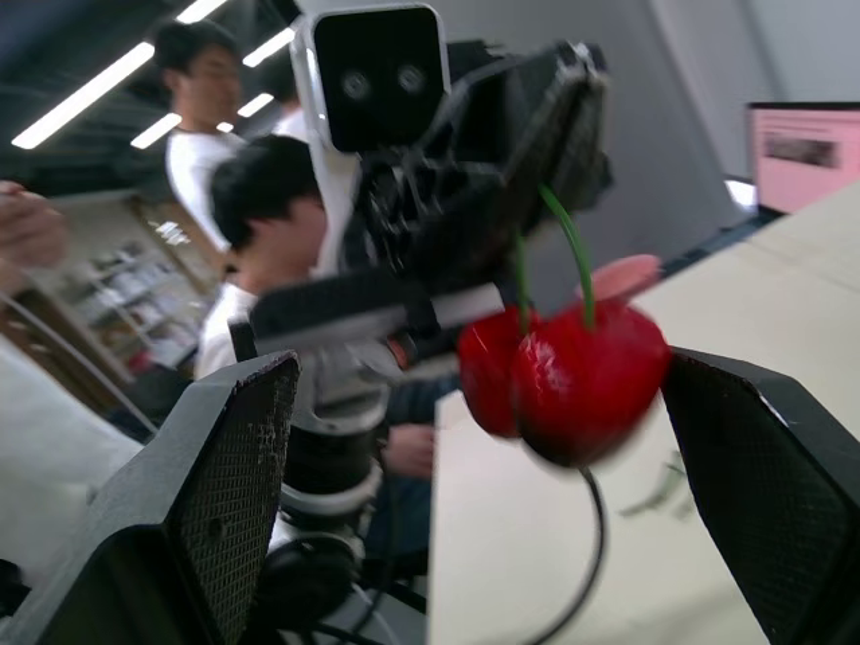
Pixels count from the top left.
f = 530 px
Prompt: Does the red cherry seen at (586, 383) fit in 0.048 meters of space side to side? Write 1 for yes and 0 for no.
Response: 1

